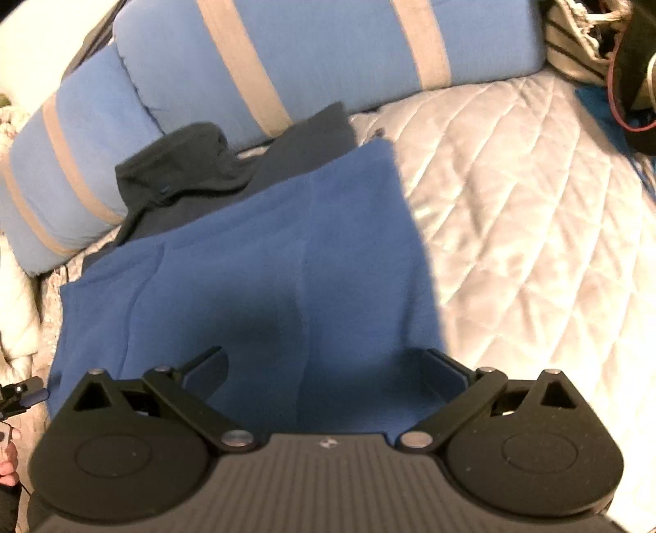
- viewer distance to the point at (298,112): 36.4 centimetres
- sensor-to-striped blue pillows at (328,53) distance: 29.8 centimetres
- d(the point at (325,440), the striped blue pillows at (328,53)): 38.8 centimetres
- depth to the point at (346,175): 24.0 centimetres
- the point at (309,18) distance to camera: 26.4 centimetres
